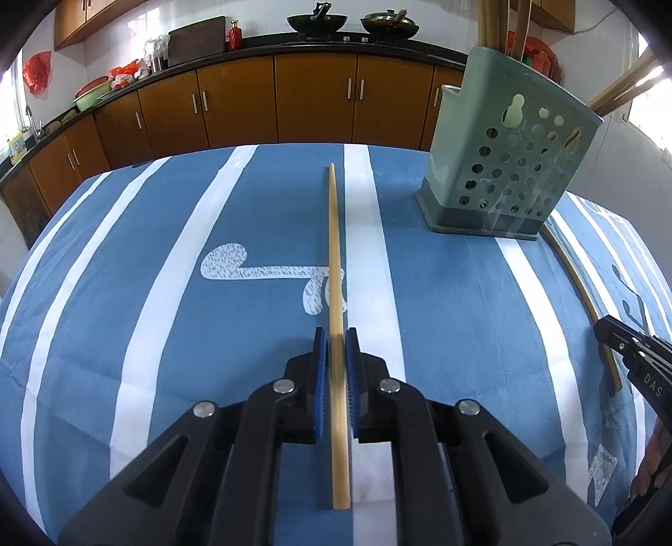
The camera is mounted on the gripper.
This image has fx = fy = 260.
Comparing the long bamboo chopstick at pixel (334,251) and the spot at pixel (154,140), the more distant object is the spot at pixel (154,140).
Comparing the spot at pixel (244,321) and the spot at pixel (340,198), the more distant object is the spot at pixel (340,198).
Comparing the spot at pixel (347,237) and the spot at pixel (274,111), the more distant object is the spot at pixel (274,111).
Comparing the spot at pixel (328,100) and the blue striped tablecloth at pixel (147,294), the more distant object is the spot at pixel (328,100).
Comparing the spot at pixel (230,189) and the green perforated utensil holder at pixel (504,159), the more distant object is the spot at pixel (230,189).
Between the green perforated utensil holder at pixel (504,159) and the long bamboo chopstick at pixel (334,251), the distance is 13.5 cm.
